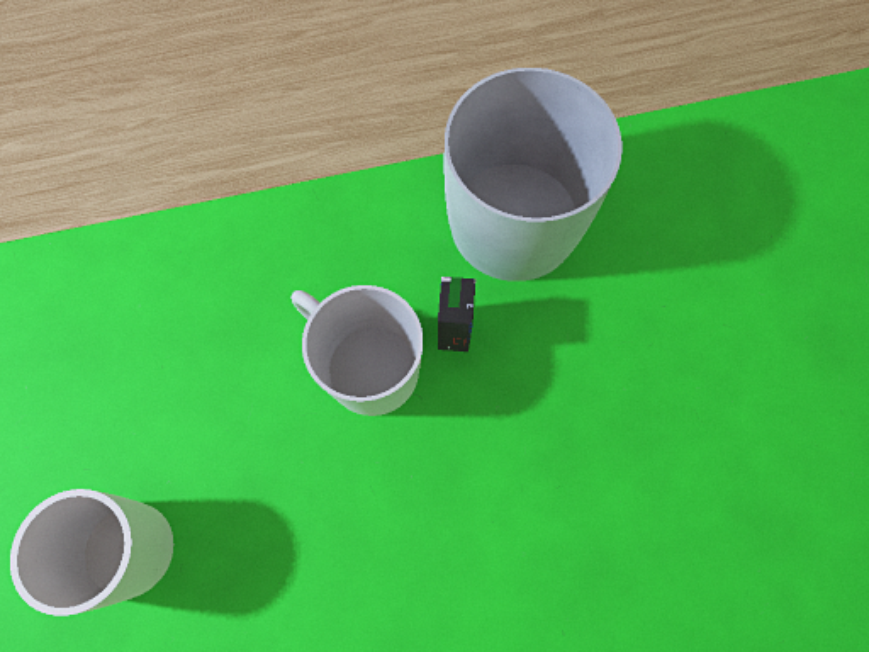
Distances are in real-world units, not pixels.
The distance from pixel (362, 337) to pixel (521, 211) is 0.168 m.
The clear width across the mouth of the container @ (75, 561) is 0.064 m.
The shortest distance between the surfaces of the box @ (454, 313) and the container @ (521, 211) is 0.029 m.
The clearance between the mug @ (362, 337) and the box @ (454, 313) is 0.013 m.
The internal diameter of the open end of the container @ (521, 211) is 0.113 m.
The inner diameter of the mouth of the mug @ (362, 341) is 0.075 m.
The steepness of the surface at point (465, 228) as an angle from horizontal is 88 deg.
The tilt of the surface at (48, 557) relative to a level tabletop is 88 deg.
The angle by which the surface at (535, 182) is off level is 0 deg.
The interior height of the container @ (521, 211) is 0.112 m.
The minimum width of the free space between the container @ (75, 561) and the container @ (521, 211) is 0.291 m.
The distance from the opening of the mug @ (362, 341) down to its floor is 0.072 m.
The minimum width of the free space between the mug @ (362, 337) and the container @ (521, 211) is 0.071 m.
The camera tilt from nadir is 18 deg.
